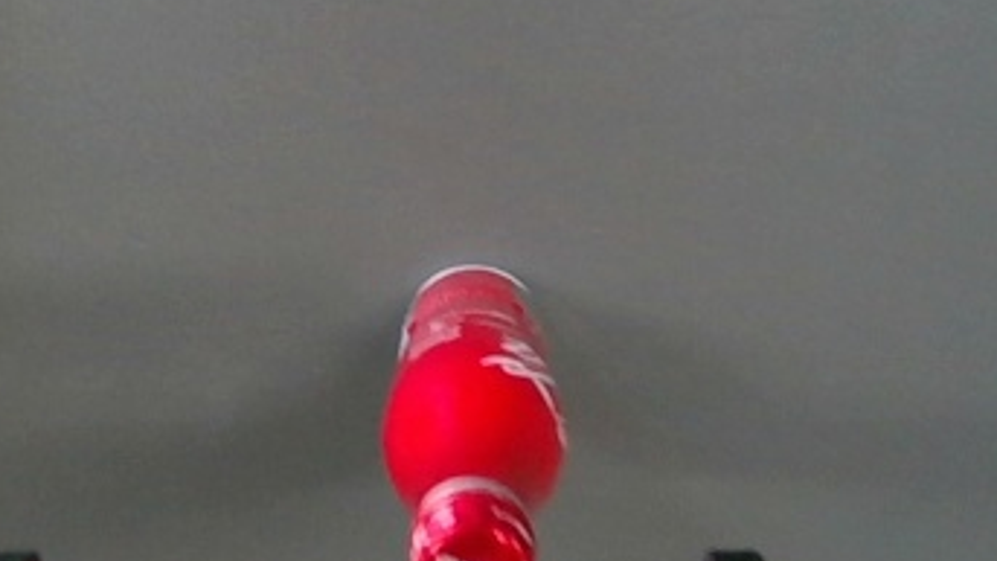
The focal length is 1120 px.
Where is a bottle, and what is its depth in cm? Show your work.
Location: (472, 434)
Edges: (385, 447), (562, 447)
Span in pixels = 562 - 385 = 177 px
True span: about 4.5 cm
Distance from the camera = focal length * true span / span in pixels = 1120 * 4.5 / 177 = 28.5 cm
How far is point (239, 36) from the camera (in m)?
0.40
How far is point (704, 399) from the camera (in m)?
0.42
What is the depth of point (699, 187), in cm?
40.7
